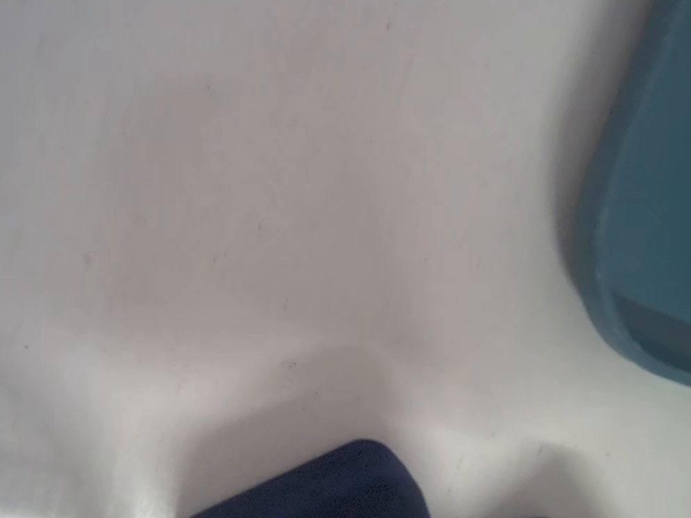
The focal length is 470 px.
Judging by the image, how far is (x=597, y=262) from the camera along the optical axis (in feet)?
0.371

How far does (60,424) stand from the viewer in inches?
3.61

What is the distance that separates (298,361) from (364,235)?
3.1 cm

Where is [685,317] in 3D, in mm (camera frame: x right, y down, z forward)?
(84, 15, 129)

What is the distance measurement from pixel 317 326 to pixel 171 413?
0.039 metres

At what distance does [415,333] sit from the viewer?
116mm

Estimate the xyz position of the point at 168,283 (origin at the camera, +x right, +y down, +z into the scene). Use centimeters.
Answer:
(-3.8, 0.5, 9.7)

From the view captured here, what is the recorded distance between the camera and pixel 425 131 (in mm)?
112

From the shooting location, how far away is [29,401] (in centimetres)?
9.0

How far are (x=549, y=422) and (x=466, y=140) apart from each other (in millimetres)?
73

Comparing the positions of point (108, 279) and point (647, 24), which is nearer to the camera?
point (108, 279)

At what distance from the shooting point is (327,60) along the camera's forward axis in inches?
4.11

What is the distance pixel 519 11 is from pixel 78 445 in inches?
5.19

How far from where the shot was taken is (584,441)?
0.134m

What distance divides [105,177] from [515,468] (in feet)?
0.402

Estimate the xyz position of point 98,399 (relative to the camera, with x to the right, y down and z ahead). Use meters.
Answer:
(-0.055, 0.029, 0.094)

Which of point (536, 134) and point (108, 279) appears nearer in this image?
point (108, 279)

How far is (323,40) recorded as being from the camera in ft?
0.341

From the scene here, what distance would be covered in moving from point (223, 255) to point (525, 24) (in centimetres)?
8.0

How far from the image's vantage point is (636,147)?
0.118 meters

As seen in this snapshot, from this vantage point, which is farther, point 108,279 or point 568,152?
point 568,152
